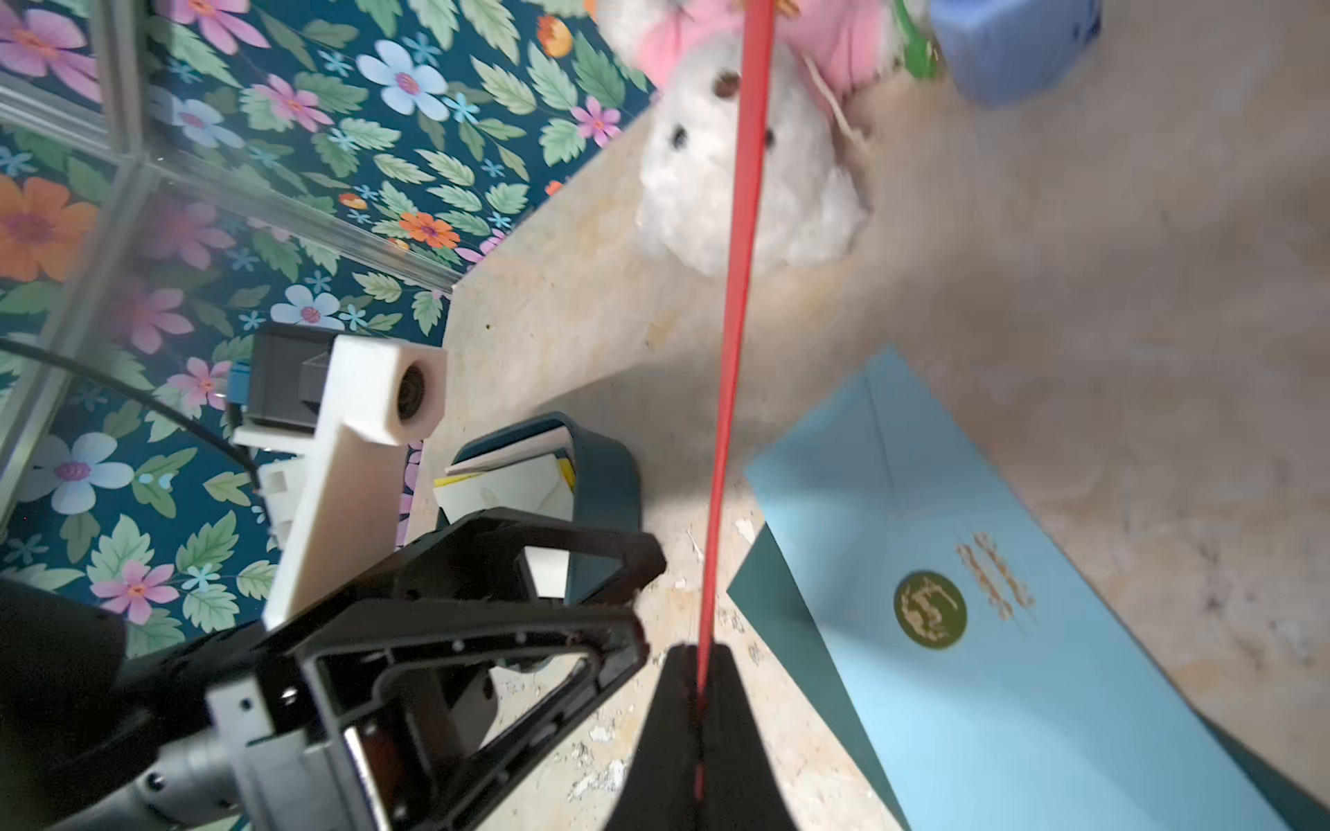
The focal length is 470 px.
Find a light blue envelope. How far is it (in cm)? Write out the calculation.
Location: (1032, 728)
Endpoints: (880, 758), (1088, 586)
Size in the image = √((1088 − 880)² + (758 − 586)²) = 270 px
Actual size ≈ 10.8 cm
Distance = focal length × actual size ÷ size in the image = 470 × 10.8 ÷ 270 = 18.8 cm
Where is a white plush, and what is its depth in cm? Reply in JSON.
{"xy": [810, 217], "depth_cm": 26.7}
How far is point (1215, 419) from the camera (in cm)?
15.8
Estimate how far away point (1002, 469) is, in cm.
19.8
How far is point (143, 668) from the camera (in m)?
0.15
